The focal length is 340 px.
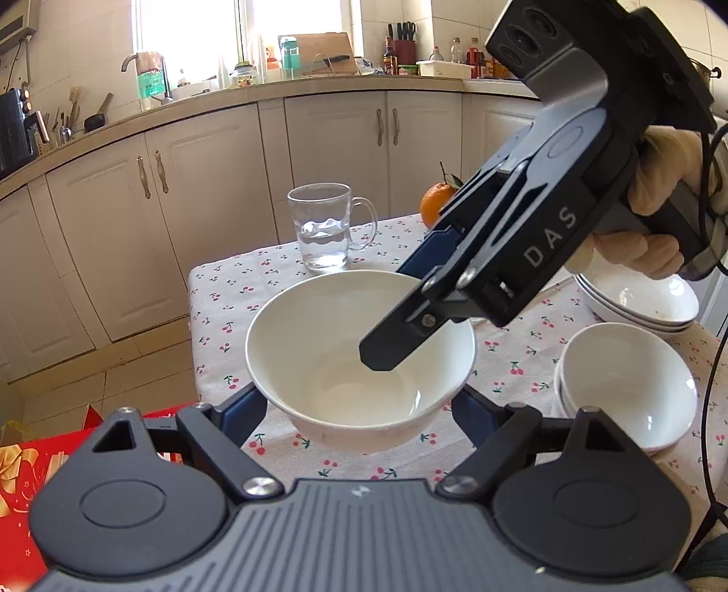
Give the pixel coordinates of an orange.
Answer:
(435, 205)

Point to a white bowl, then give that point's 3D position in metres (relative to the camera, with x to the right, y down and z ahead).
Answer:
(319,328), at (-0.023, 0.013, 0.189)

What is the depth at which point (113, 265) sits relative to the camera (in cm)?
93.0

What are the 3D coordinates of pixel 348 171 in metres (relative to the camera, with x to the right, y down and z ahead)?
(-0.045, -0.495, 1.185)

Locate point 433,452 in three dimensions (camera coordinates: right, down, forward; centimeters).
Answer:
(5.1, 10.4, 22.0)

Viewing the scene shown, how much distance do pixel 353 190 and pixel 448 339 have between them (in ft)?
3.82

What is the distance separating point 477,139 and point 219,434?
1.47m

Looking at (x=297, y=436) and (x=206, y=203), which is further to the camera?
(x=206, y=203)

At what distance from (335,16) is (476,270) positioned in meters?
1.91

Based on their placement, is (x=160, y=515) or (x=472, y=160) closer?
(x=160, y=515)

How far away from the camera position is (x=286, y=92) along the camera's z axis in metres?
0.90

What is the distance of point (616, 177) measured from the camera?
7.0 cm

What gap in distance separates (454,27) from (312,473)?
186.8 centimetres

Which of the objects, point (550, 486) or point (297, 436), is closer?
point (550, 486)

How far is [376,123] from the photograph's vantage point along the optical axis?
3.693 ft

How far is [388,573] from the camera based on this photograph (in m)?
0.04

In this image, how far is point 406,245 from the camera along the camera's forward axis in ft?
1.61

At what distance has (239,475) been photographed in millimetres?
61

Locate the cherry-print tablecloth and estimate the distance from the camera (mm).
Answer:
(219, 292), 411 mm

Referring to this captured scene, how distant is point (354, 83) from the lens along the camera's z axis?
0.97 meters
